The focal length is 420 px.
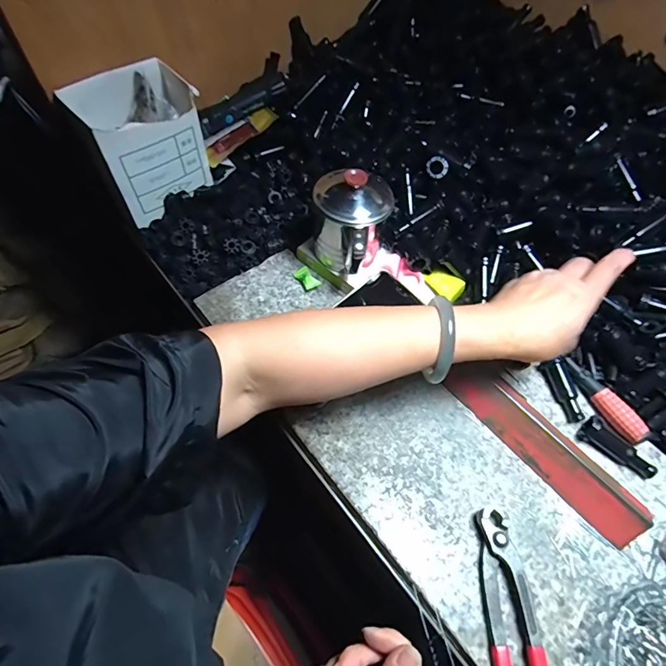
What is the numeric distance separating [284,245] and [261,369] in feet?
0.918

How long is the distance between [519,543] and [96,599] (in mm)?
312

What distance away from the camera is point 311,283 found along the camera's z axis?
477 mm

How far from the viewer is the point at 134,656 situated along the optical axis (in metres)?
0.237

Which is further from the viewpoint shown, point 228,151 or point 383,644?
point 228,151

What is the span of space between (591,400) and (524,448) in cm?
9.1

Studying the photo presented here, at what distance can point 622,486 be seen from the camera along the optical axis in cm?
37.6

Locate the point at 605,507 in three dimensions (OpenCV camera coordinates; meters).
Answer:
(0.230, 0.147, 0.352)

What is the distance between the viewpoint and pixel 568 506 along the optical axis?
0.369 m

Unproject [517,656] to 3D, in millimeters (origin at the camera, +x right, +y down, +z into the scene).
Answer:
(137, 241, 311)

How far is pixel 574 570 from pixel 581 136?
47.6cm

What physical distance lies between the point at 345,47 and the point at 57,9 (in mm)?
384

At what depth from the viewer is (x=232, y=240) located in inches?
19.96

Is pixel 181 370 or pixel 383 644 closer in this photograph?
pixel 181 370

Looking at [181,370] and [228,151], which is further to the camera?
[228,151]

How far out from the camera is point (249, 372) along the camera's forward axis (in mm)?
272

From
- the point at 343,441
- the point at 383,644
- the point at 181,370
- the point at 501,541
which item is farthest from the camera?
the point at 343,441

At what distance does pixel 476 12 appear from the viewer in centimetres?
60.3

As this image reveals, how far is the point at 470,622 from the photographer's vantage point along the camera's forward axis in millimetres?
318

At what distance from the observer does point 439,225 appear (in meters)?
0.492

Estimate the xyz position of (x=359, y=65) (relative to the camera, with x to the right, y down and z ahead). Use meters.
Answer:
(0.038, -0.387, 0.604)

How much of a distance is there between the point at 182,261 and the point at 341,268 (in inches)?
7.85

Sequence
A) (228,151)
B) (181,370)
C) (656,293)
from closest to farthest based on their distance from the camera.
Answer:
(181,370), (656,293), (228,151)
